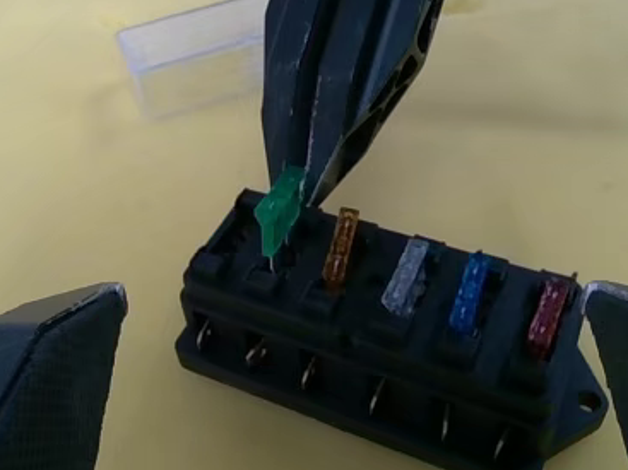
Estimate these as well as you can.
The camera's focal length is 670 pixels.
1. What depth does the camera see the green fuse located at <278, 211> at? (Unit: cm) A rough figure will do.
The estimated depth of the green fuse located at <278, 211> from the camera is 15 centimeters.
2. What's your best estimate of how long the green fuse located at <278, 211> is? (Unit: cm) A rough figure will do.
The longest side of the green fuse located at <278, 211> is approximately 2 centimeters.
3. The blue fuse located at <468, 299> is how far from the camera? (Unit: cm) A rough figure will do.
Looking through the camera, the blue fuse located at <468, 299> is about 15 centimeters away.
